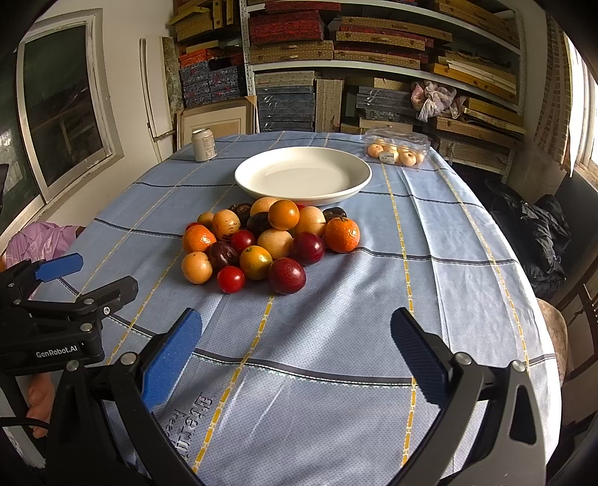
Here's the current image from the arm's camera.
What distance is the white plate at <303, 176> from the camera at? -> about 453 mm
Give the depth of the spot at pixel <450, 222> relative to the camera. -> about 327 mm
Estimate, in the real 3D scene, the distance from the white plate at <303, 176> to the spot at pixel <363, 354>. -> about 361 mm
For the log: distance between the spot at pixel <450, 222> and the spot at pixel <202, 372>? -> about 414 mm
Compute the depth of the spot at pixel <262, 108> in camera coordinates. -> about 1351 mm
